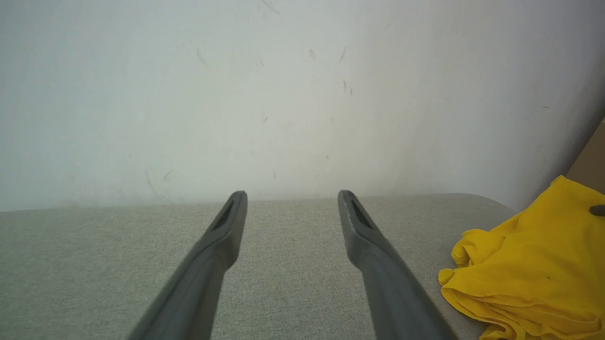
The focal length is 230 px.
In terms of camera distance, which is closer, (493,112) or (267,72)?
(267,72)

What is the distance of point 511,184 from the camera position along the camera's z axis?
775 millimetres

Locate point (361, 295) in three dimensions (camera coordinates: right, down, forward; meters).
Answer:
(0.064, 0.141, 0.249)

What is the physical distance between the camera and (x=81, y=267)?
248 mm

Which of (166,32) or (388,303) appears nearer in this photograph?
(388,303)

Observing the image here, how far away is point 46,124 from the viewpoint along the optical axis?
15.52 inches

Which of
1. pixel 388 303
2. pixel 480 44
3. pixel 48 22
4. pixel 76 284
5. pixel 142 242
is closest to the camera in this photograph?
pixel 388 303

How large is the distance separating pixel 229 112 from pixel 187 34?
0.147m

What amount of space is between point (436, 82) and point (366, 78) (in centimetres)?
18.6

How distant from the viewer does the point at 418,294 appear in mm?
60

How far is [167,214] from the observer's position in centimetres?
36.3

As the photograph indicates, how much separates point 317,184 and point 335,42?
1.040 ft

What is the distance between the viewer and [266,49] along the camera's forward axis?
1.417ft

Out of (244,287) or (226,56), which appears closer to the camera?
(244,287)

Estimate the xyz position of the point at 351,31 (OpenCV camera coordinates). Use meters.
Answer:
(0.099, -0.260, 0.454)

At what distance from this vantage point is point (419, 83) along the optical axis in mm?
536

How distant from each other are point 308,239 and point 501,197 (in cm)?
81.9

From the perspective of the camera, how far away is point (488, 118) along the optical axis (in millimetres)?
632

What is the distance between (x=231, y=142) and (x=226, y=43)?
18.7cm

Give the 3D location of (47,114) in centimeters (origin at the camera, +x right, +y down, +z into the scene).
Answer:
(-44.3, -8.7, 38.8)

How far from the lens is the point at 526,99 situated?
63.7 centimetres

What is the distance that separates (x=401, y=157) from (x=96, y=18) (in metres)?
0.676

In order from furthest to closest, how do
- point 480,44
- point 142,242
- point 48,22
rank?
point 480,44
point 48,22
point 142,242
